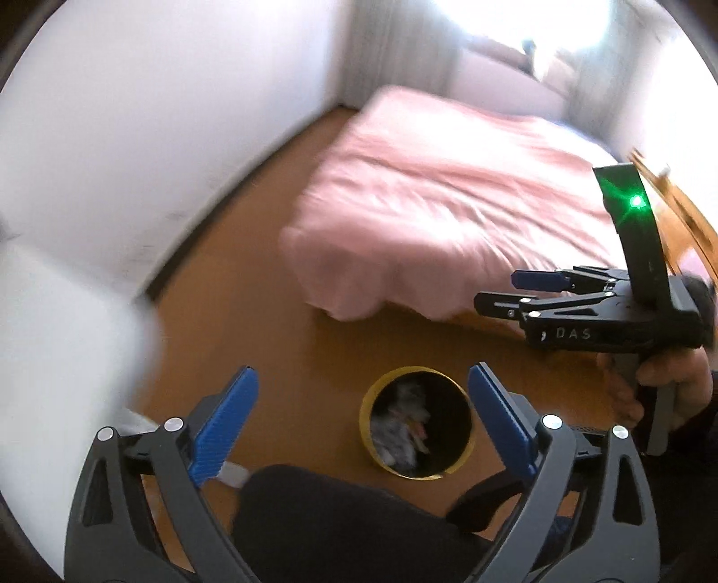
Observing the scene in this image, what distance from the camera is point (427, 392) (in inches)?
24.65

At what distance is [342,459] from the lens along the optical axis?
0.643 metres

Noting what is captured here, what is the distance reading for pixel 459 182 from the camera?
799 millimetres

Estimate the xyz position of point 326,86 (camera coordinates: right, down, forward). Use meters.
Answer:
(-0.276, -1.663, 1.781)

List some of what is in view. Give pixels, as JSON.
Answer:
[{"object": "bin", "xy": [373, 404]}]

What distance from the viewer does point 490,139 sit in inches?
48.24

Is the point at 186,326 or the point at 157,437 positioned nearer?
the point at 157,437

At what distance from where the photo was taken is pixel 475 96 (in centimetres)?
193.1

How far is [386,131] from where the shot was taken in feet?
3.085

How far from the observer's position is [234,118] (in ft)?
3.134

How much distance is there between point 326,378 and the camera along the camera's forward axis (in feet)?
2.571

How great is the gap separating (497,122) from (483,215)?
1447 mm

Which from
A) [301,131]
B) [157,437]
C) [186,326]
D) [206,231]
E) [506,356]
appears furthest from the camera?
[301,131]

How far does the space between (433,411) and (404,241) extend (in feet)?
1.461

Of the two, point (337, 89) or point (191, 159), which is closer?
point (191, 159)

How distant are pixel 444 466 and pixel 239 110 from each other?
1467 millimetres

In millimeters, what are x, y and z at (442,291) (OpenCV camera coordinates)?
(179, 0, 581)

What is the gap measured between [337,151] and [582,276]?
2.521ft
